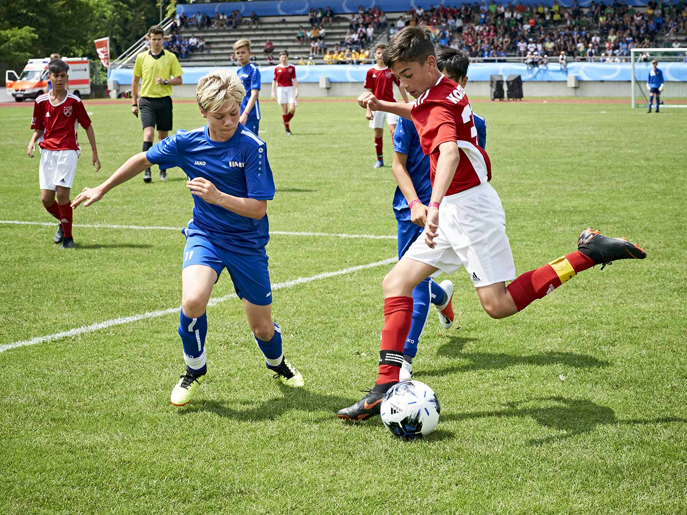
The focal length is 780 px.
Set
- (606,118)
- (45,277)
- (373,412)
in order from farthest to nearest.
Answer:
(606,118), (45,277), (373,412)

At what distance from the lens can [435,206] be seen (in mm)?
3865

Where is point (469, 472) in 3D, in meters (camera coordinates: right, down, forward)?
(0.58, 1.00, 3.63)

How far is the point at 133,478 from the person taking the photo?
11.8 feet

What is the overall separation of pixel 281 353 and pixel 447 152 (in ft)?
5.46

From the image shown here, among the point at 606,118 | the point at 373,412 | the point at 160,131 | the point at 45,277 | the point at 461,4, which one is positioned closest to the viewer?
the point at 373,412

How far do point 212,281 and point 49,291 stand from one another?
3.07 meters

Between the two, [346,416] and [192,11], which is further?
[192,11]

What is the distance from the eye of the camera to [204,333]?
4.61 m

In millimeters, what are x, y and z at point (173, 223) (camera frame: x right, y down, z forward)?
(-2195, -437, 10080)

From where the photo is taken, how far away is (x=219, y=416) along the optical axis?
435 centimetres

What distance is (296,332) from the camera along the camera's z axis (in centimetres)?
579

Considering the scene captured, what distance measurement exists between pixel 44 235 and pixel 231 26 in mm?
51975

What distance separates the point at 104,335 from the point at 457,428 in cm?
283

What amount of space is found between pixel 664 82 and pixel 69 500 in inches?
1269

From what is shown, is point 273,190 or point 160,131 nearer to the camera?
point 273,190

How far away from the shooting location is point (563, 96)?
138 feet

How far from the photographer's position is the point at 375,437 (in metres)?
4.07

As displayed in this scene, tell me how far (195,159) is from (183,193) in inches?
315

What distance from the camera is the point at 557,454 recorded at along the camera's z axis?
3815 millimetres

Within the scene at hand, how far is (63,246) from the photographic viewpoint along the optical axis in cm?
872

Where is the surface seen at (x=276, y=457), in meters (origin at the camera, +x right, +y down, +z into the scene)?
(-0.33, 0.97, 3.81)

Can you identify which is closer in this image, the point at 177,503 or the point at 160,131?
the point at 177,503
